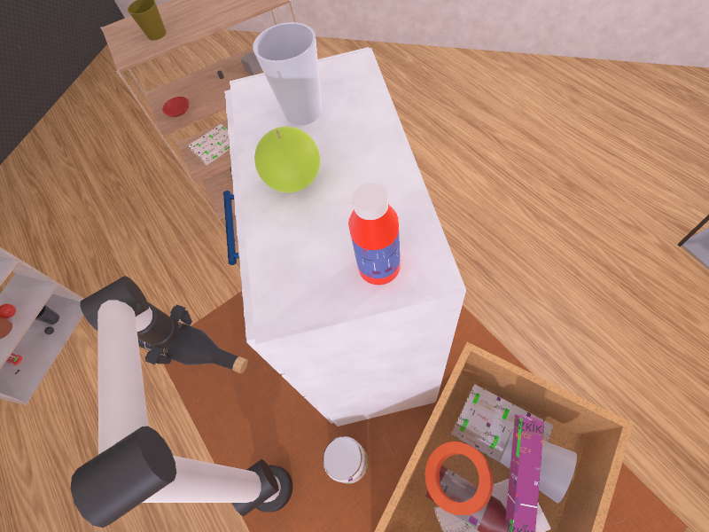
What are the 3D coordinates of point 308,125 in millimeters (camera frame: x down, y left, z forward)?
(-195, 63, 581)

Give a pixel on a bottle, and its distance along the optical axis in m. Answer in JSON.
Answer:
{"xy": [375, 234], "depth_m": 0.370}

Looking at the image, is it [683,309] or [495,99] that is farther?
[495,99]

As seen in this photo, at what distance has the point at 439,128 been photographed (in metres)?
2.524

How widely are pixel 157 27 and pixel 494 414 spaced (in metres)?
1.493

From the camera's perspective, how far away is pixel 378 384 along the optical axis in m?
0.683

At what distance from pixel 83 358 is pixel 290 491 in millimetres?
1696

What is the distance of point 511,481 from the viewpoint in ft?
2.287

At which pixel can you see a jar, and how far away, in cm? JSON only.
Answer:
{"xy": [345, 460], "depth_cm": 79.4}

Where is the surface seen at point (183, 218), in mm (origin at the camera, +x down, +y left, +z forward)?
(-273, 989, 2414)

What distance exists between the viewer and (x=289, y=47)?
0.545m

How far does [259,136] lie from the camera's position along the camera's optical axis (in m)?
0.581

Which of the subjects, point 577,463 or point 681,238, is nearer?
point 577,463

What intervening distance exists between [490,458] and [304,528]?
40.1cm

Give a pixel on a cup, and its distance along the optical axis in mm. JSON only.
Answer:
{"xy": [292, 73], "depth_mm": 502}

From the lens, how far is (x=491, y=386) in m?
0.905

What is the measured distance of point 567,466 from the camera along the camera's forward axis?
2.256 feet

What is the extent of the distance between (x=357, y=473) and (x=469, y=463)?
0.778 ft

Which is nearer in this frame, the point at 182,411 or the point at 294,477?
the point at 294,477

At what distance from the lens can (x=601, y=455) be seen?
0.744 meters
